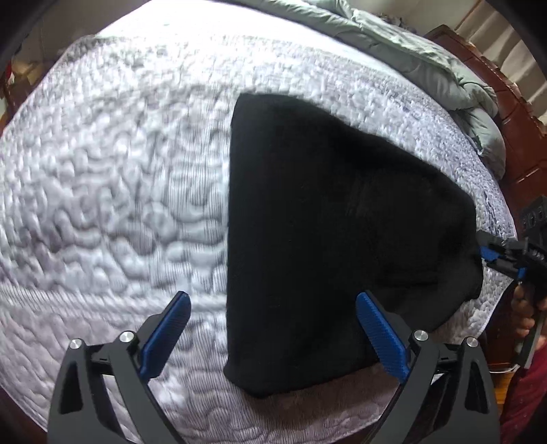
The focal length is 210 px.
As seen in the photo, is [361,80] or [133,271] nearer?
[133,271]

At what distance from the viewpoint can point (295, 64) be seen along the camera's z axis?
0.313m

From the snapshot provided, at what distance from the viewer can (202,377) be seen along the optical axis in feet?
0.368

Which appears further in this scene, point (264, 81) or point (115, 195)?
point (264, 81)

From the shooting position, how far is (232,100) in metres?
0.216

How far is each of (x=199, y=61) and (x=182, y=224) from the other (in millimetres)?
290

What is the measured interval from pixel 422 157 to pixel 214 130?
355 mm

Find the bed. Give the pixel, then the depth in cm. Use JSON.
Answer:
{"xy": [120, 191], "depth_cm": 13.8}

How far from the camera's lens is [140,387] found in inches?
1.49

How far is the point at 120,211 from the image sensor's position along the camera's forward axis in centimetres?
13.4

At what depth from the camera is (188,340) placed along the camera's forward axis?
0.403 feet

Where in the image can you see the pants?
(328, 239)

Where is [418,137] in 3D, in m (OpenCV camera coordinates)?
(0.305, -0.200, 0.330)

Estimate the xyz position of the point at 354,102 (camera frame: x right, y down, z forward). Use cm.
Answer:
(14.2, -22.5, 29.6)

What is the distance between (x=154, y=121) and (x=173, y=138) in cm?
3.8

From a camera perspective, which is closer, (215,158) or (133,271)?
(133,271)

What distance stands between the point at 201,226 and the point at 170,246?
0.028 metres

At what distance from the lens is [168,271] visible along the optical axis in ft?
0.450

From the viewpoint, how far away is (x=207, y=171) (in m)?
0.169
